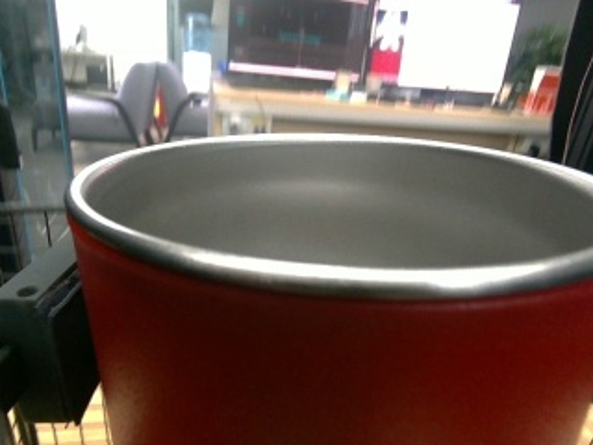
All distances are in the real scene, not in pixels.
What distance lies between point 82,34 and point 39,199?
244.0 centimetres

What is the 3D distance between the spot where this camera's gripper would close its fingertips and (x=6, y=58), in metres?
1.390

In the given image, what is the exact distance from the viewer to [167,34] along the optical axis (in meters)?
3.403

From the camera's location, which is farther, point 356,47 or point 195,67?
point 195,67

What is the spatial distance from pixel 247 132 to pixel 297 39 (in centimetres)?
49.7

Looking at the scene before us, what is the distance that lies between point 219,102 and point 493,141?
1.055m

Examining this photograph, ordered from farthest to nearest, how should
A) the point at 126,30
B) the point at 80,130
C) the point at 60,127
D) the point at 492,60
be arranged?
the point at 126,30 → the point at 80,130 → the point at 492,60 → the point at 60,127

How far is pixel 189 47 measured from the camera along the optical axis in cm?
349.5

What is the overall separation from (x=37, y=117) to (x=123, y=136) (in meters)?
1.567

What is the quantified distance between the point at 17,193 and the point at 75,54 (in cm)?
239.9

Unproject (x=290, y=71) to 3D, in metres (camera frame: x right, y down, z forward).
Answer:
(-0.028, -0.613, 1.632)

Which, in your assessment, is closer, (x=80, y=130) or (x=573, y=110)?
(x=573, y=110)

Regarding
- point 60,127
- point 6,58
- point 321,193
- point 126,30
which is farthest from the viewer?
point 126,30

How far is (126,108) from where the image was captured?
113.72 inches

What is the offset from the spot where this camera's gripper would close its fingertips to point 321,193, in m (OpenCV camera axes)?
(0.004, -0.012, 0.034)

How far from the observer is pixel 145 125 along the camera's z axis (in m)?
2.977

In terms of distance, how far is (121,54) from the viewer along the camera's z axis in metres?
3.282

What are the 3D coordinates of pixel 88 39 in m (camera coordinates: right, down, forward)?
(-1.700, -1.489, 3.183)

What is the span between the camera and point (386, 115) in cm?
146.1

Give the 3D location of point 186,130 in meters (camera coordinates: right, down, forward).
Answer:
(-0.901, -0.748, 3.241)

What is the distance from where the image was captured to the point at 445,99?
1750 millimetres

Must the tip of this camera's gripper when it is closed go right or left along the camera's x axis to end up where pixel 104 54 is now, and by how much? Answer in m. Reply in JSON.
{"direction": "left", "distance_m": 1.583}

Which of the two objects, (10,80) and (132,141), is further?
(132,141)

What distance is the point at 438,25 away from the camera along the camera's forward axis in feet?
5.514

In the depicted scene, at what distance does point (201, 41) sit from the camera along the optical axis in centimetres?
351.0

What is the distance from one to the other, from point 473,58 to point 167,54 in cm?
265.3
